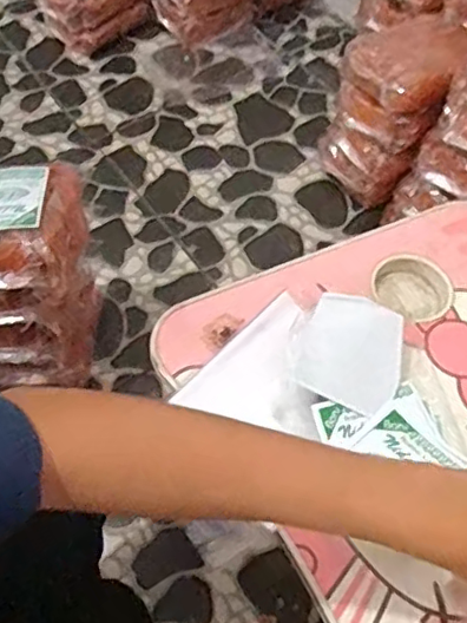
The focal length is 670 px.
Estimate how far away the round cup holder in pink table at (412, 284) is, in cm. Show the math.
Edges: (370, 288), (453, 288)
Real size ≈ 8.2 cm
Size in pixels = 453 − 370 = 83 px
Distance from the camera = focal length × real size ÷ size in pixels = 670 × 8.2 ÷ 83 = 66.2 cm
